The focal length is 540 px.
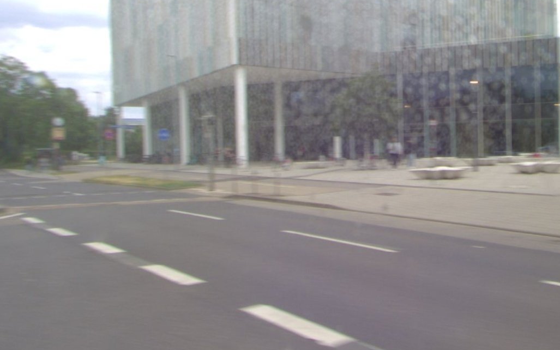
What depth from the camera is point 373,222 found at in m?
12.1

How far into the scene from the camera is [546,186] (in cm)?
1681

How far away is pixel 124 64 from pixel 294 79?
33.6 metres

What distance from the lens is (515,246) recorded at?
27.8ft

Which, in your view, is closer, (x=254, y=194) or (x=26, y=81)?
(x=254, y=194)

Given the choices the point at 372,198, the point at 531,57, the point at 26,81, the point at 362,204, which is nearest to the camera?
the point at 362,204

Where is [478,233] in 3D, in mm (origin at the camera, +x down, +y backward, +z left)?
(1097, -10021, -3854)

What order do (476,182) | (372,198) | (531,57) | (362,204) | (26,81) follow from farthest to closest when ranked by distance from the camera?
(26,81)
(531,57)
(476,182)
(372,198)
(362,204)

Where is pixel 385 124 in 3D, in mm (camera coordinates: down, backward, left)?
(-2895, -31602, -6313)

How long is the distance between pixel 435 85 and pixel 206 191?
3121cm

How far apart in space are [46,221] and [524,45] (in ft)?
138

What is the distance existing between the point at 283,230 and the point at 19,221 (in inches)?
281

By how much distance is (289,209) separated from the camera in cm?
1563

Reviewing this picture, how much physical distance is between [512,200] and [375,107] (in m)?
16.8

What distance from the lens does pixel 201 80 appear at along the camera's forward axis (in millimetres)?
54210

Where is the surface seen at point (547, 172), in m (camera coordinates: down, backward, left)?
(-0.10, -21.29, -11.30)

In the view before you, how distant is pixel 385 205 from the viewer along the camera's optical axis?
15.0m

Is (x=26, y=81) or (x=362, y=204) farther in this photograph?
(x=26, y=81)

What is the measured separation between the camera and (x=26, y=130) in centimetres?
8547

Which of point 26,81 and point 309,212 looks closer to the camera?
point 309,212

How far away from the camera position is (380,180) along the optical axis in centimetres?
2375

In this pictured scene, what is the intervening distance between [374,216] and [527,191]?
5.96 m

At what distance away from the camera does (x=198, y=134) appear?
6621cm
